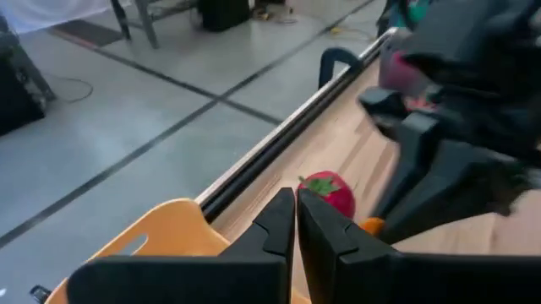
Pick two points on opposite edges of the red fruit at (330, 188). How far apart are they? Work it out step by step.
True size ≈ 5.7 cm
Edge pixels: (307, 176), (355, 202)
Apparent size = √((355 − 307)² + (202 − 176)²) = 55 px
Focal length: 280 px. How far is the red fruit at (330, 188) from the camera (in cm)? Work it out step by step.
Depth = focal length × true size ÷ apparent size = 280 × 5.7 ÷ 55 = 29.0 cm
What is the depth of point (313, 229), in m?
0.076
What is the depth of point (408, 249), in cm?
29.6
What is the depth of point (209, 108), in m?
2.166
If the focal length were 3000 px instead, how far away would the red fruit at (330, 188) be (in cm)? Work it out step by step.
Depth = focal length × true size ÷ apparent size = 3000 × 5.7 ÷ 55 = 310.9 cm
